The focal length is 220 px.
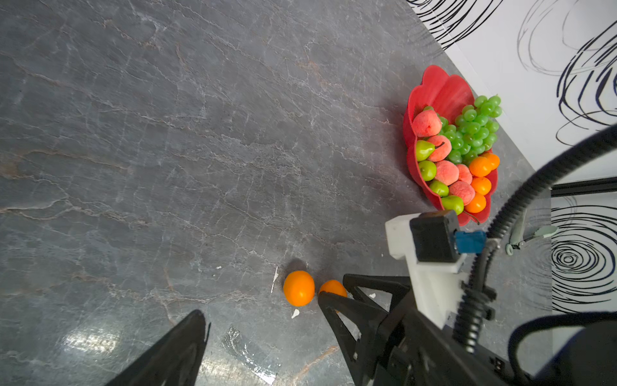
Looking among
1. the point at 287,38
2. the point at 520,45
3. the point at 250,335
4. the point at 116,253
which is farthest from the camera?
the point at 520,45

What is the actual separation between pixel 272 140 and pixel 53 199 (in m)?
0.19

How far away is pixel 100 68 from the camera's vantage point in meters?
0.19

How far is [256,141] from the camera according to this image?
0.804 ft

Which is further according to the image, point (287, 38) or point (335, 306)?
point (287, 38)

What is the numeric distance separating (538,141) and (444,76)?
0.49 meters

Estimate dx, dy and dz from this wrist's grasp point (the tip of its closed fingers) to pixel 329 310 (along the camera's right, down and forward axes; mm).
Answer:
(24, 60, 126)

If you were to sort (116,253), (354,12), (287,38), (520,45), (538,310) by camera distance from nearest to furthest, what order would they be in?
(116,253), (287,38), (354,12), (520,45), (538,310)

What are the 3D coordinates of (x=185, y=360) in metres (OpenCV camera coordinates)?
(-0.045, 0.057, 0.080)

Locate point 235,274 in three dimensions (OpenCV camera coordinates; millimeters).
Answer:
(-71, 75, 216)

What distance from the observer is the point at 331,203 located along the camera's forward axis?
0.28m

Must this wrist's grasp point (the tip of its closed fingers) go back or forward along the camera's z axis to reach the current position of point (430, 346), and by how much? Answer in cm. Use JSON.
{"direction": "back", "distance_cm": 1.9}

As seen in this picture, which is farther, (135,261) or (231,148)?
(231,148)

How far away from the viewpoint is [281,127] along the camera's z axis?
26.2 centimetres

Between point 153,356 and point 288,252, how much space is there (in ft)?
0.60

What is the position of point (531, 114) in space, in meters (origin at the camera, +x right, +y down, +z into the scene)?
(0.587, -0.198, 0.562)

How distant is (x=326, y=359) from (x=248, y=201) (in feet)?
0.64

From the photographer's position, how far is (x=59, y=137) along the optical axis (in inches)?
6.63

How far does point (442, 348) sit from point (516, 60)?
683mm

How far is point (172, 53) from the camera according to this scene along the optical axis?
0.705ft

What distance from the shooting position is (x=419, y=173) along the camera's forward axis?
11.68 inches

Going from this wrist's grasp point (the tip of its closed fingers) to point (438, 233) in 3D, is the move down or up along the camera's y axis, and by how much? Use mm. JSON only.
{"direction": "up", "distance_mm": 26}

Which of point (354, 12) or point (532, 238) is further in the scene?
point (532, 238)

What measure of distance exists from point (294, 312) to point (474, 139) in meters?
0.40

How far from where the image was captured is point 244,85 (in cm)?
24.7

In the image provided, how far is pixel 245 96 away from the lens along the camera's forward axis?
9.67 inches

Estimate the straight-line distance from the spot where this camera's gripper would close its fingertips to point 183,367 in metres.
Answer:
0.05
